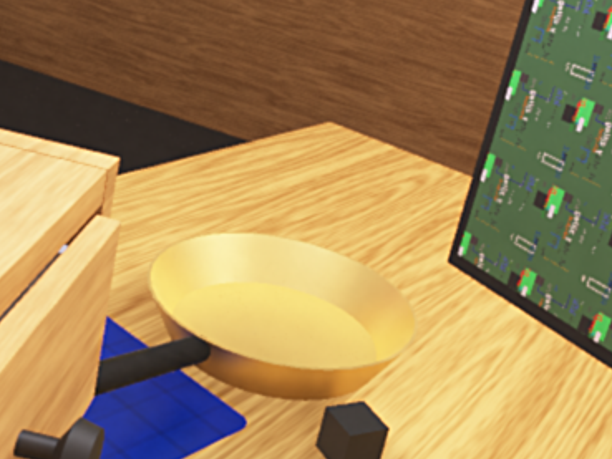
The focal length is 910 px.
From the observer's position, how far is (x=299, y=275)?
90.0cm

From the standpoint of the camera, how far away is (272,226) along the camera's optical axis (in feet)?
3.416

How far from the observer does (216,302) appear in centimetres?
84.0

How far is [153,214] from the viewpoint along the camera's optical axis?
3.278 feet

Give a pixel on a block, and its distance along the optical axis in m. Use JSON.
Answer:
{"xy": [352, 438], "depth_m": 0.644}

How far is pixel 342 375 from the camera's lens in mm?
709

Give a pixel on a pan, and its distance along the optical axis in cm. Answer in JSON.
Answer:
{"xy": [267, 318], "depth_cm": 83.2}

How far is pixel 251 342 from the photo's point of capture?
78.9 cm

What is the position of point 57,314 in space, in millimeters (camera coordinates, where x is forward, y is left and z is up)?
(342, 93, -31)

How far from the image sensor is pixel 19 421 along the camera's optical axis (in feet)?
1.074

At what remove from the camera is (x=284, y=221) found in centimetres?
106.2
